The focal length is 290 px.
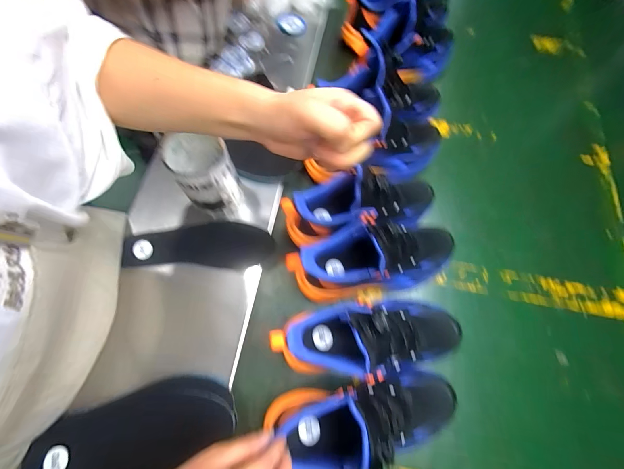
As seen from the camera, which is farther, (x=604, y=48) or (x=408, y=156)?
(x=604, y=48)

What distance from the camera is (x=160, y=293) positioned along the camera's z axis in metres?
0.52

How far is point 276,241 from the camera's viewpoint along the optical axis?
468 millimetres

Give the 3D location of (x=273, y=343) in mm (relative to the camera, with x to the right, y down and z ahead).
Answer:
(-43, 123, 325)

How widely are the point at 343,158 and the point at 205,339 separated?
50.2 centimetres

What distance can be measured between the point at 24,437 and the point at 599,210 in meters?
0.93

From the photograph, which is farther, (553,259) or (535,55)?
(535,55)

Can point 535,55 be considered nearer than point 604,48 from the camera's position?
Yes

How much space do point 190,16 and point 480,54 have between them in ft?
2.02

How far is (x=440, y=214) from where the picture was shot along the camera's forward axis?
0.48 metres

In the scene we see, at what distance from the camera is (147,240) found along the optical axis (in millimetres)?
460

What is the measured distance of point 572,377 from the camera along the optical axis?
0.42 meters

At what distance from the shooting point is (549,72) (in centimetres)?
76.3

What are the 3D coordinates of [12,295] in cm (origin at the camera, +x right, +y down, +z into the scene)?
(-19.0, 3.9, 18.6)

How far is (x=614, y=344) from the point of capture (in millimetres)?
442

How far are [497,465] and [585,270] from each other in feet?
1.14

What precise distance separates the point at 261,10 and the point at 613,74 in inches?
42.73

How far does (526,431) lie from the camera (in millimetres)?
391

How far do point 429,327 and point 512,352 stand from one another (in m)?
0.16

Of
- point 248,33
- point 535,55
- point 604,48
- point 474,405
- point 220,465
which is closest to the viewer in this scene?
point 220,465

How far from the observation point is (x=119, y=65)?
0.805ft

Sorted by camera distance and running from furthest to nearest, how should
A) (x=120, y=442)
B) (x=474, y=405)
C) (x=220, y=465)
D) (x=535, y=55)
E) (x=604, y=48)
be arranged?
(x=604, y=48), (x=535, y=55), (x=474, y=405), (x=120, y=442), (x=220, y=465)

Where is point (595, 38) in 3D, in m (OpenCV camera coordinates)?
(0.864, -0.593, 0.861)
